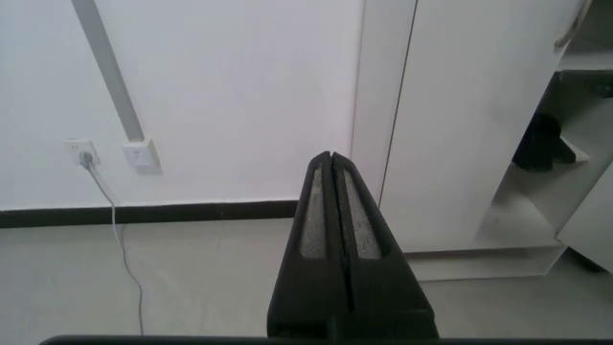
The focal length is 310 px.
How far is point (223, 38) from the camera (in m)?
0.75
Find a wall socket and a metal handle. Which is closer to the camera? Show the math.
Wall socket: at (78, 145), depth ≈ 87.4 cm
Metal handle: at (562, 41), depth ≈ 50.4 cm
Comparison: 50.4 < 87.4
Answer: metal handle
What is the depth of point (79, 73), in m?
0.77
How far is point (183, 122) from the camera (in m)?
0.86
